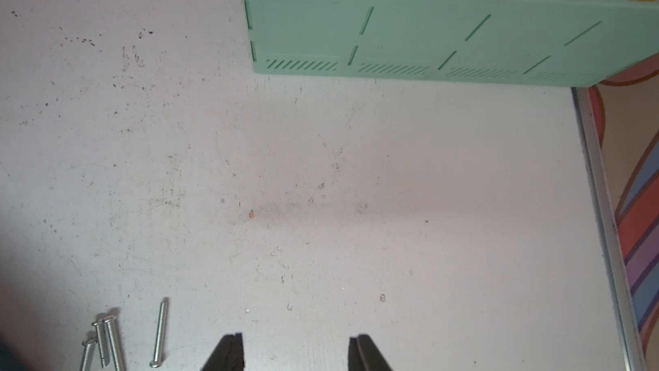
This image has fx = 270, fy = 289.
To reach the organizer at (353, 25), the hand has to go right.
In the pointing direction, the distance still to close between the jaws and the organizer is 16.1 cm.
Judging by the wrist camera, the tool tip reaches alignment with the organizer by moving up.
